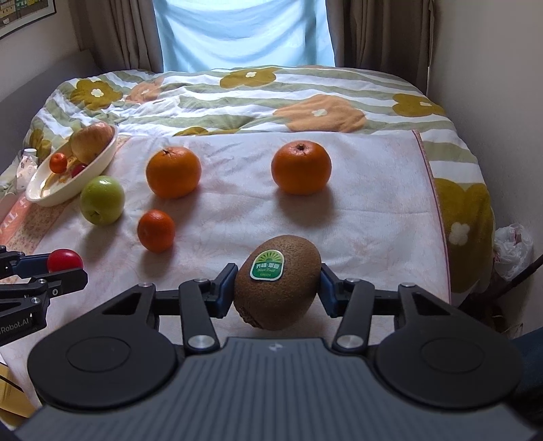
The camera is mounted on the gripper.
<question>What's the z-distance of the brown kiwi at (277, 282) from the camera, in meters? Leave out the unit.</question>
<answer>0.113</answer>
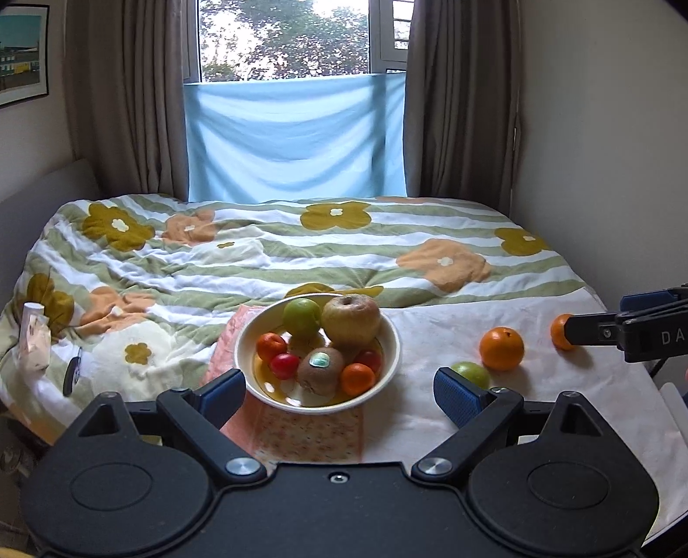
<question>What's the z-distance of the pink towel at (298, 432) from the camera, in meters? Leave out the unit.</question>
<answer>0.307</answer>
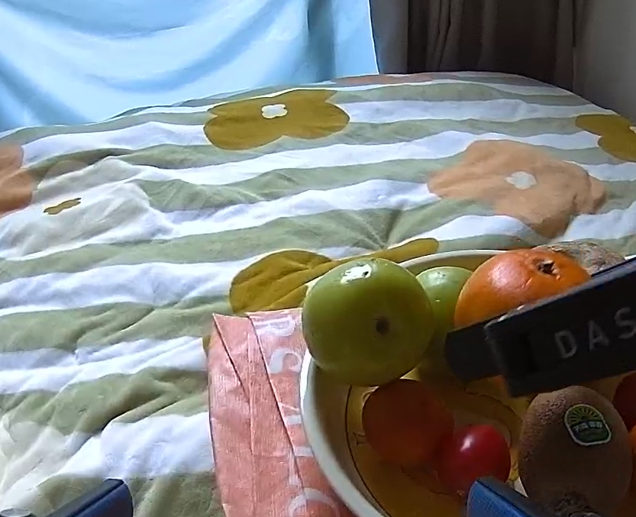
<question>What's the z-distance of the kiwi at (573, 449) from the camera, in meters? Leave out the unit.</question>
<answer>0.189</answer>
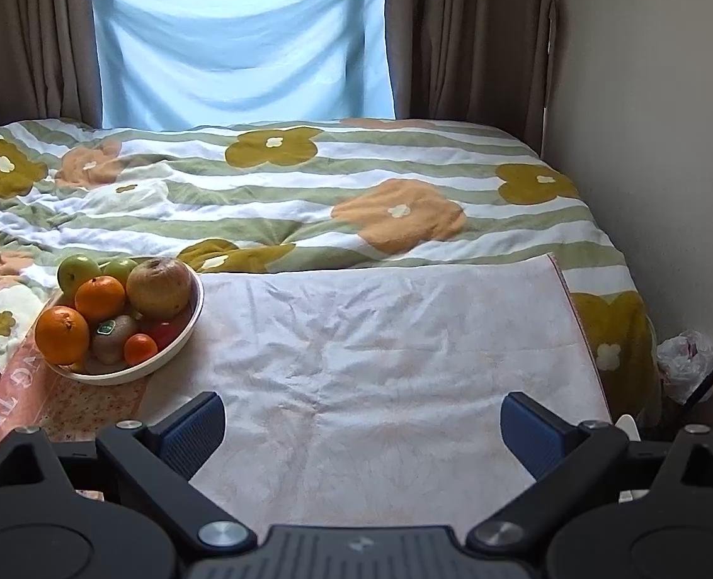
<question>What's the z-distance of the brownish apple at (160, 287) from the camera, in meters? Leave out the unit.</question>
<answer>0.456</answer>
